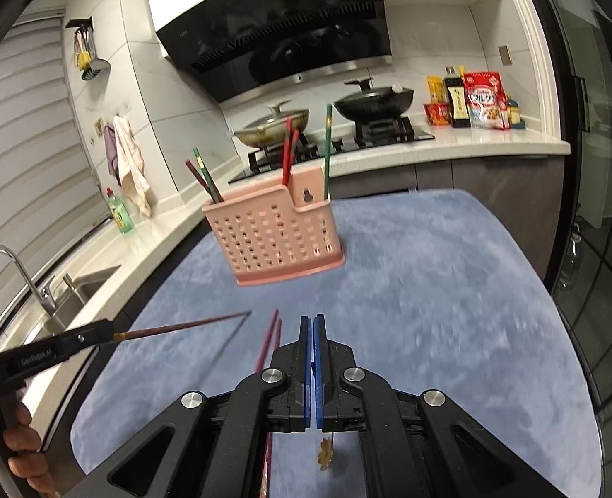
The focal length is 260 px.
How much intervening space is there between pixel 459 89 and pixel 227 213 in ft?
3.261

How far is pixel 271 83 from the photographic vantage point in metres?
1.048

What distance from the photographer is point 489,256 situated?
11.91 inches

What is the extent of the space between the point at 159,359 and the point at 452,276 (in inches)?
17.23

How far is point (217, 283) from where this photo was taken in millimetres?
449

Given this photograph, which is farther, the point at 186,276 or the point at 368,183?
the point at 368,183

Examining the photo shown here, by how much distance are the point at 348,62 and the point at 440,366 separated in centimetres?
121.7

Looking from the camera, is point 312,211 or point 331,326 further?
point 312,211

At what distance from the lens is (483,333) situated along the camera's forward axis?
216mm

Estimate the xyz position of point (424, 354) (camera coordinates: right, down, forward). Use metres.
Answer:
(0.120, 0.106, 0.225)

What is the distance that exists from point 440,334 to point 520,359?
9.8 cm

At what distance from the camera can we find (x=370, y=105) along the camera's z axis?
771 mm

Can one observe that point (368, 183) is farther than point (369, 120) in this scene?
No

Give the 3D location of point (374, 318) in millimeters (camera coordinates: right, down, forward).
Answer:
(80, 81, 286)

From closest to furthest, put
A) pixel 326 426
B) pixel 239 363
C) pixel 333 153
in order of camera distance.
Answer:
pixel 326 426
pixel 239 363
pixel 333 153

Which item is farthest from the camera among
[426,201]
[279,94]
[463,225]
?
[279,94]

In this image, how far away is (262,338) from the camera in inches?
12.14

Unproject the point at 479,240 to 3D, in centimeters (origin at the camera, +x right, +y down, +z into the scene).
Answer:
(27.3, -1.6, 33.8)

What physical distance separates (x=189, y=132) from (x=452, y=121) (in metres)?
1.104

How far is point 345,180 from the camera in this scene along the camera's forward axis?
753 millimetres

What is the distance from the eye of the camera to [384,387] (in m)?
0.068

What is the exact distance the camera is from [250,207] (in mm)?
346

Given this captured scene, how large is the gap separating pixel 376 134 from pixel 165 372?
976mm
